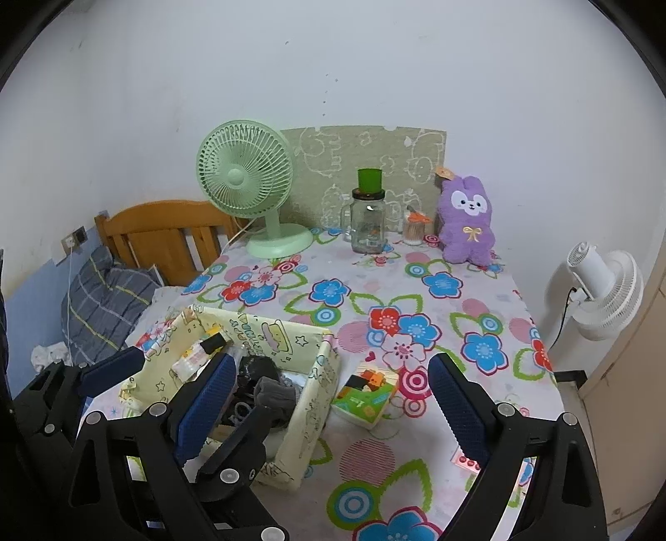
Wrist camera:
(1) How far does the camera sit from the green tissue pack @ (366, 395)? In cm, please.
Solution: 26.6 centimeters
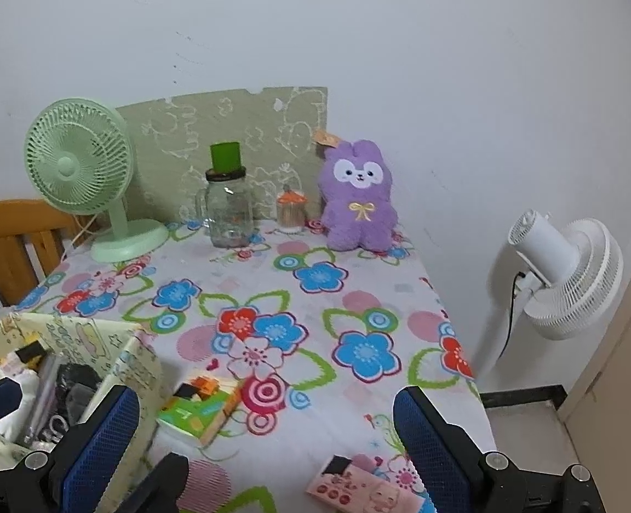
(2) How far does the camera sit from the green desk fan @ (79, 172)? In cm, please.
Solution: 43.2 centimeters
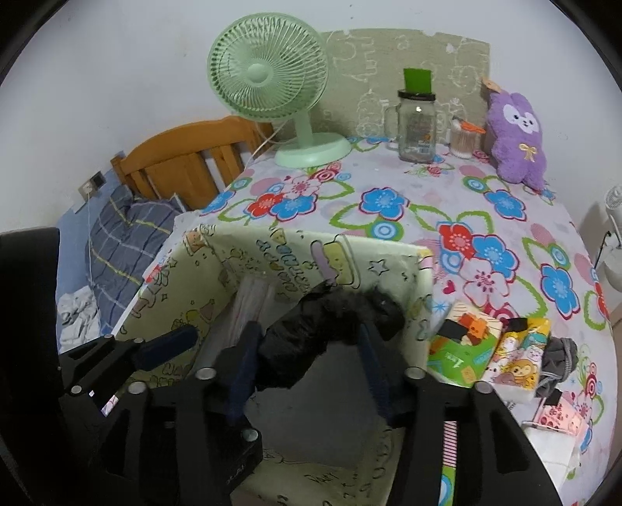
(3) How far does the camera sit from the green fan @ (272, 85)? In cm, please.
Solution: 29.4 centimeters
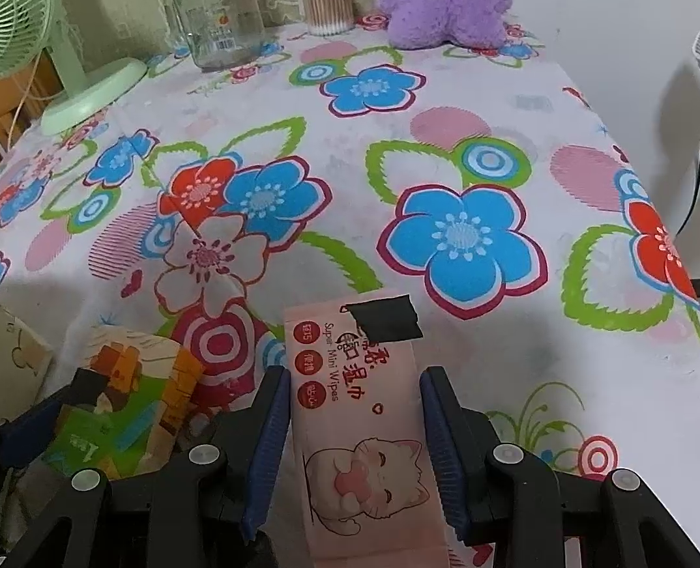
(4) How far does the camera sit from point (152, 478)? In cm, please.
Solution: 7.3 centimeters
